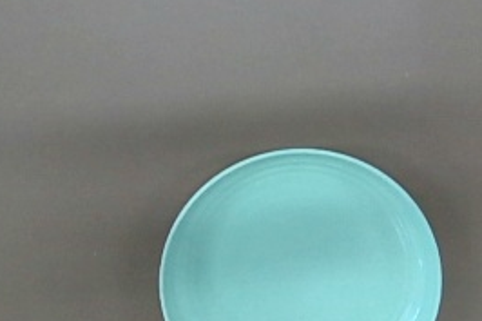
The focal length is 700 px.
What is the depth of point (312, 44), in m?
0.487
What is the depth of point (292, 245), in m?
0.508
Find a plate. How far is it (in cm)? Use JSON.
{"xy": [303, 263], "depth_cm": 51.0}
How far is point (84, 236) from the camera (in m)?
0.507
